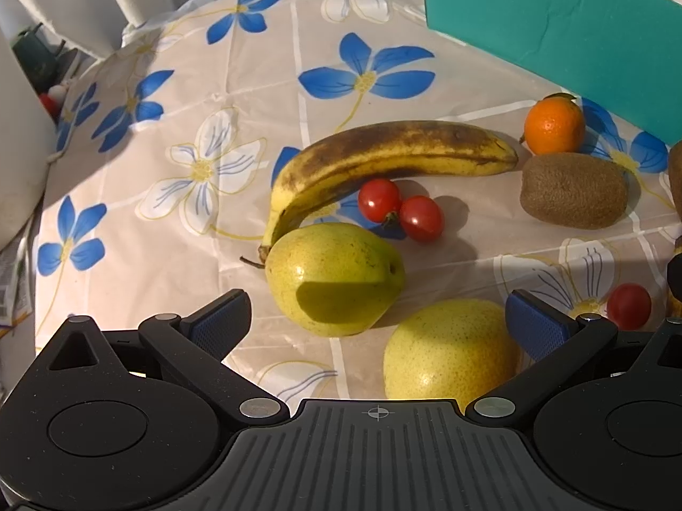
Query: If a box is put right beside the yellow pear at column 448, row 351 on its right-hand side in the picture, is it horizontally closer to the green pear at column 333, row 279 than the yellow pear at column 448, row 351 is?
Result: No
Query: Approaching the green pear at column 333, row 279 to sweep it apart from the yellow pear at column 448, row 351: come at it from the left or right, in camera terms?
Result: Right
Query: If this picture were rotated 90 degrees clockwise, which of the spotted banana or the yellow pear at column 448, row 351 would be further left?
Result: The yellow pear
